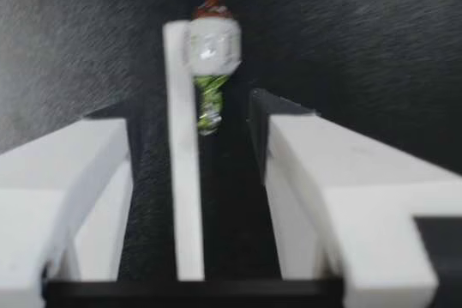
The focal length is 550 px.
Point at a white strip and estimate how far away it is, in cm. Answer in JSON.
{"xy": [180, 91], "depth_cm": 21.4}
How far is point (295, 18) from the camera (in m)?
0.218
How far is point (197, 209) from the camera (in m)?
0.209
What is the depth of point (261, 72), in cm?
21.5
